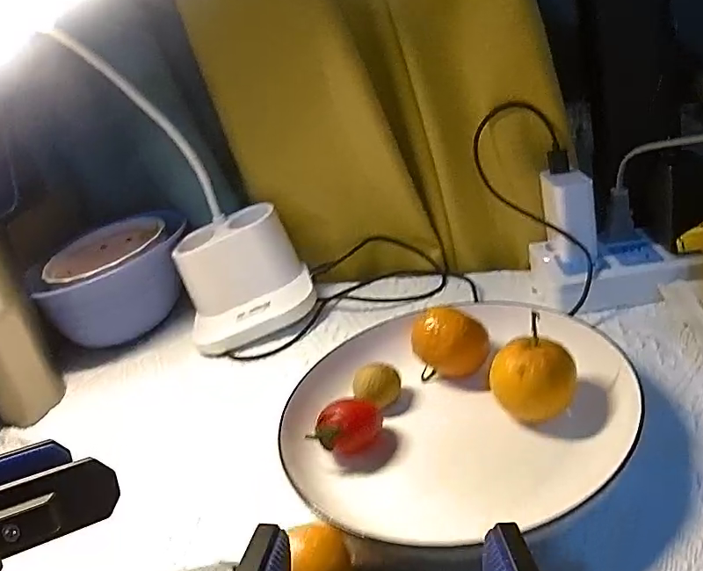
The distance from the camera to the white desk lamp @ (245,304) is 43 centimetres.
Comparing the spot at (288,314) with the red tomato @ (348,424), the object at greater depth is the spot at (288,314).
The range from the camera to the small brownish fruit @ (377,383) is 28 centimetres.
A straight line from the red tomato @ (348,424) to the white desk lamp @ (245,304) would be 21 centimetres long.
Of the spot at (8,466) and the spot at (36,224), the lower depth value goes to the spot at (8,466).
